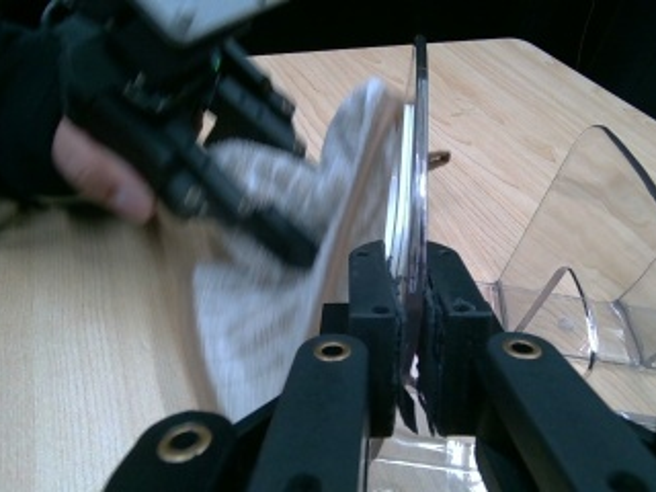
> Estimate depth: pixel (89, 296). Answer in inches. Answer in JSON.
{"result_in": 9.8}
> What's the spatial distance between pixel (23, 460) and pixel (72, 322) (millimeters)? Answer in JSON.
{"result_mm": 67}
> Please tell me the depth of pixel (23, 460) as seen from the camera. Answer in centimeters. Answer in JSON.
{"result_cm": 19.1}
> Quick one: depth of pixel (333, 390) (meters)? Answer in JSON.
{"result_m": 0.062}
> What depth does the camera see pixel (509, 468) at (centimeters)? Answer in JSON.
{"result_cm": 6.4}
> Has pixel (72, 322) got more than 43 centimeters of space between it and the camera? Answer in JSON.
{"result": false}
